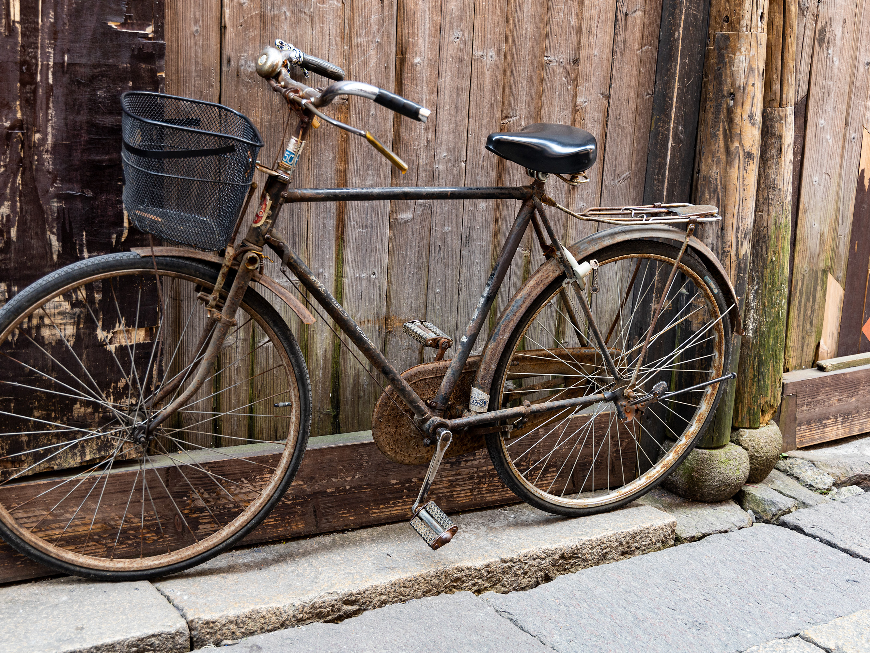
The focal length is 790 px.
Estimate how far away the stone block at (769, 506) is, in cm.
352.5
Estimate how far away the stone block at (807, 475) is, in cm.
376.2
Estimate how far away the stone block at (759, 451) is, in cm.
356.8
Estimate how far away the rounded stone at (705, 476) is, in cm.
343.8
